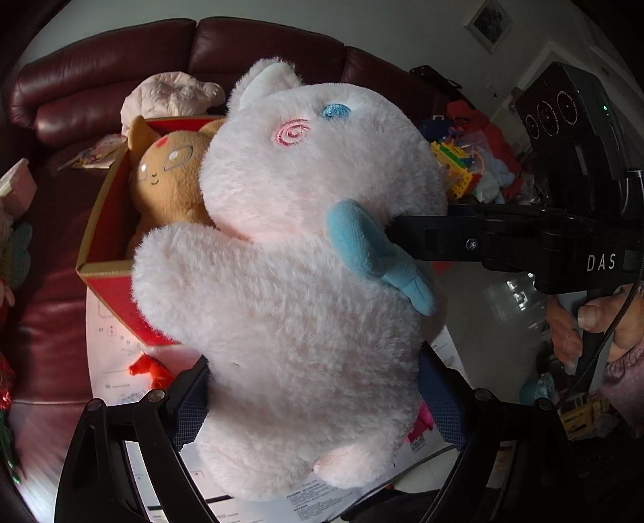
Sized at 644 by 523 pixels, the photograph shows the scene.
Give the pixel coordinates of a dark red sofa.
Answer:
[101,81]

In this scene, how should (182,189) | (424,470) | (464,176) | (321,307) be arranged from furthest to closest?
(464,176) → (424,470) → (182,189) → (321,307)

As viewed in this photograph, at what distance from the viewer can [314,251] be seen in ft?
0.277

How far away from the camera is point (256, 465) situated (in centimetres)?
8.4

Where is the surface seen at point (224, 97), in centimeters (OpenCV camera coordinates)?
(-32.8, -60.6, 65.3)

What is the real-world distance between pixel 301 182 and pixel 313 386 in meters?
0.072

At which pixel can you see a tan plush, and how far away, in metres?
(169,177), 0.179 metres

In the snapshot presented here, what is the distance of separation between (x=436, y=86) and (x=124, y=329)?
185.8cm

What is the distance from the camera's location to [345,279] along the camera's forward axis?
0.084 m

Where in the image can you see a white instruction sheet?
[117,354]

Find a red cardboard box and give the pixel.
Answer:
(109, 258)

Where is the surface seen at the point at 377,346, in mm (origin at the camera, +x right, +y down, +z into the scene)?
(21, 27, 87)

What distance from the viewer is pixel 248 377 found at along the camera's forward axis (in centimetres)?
8.3

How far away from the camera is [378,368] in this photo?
88 millimetres

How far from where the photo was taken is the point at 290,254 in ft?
0.276

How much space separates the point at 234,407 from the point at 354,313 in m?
0.062

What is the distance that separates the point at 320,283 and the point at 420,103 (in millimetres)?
1571

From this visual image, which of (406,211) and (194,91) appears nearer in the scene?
(406,211)

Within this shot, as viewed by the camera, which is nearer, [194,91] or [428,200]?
[428,200]

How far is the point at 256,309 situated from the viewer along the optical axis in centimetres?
7.9

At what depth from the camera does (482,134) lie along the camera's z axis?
3.785 feet

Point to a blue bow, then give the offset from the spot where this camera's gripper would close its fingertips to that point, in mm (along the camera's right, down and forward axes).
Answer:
[374,254], offset (19, -41, -49)

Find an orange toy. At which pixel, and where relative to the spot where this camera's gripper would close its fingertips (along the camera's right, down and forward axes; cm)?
(149,368), offset (-24.0, 10.0, 14.1)
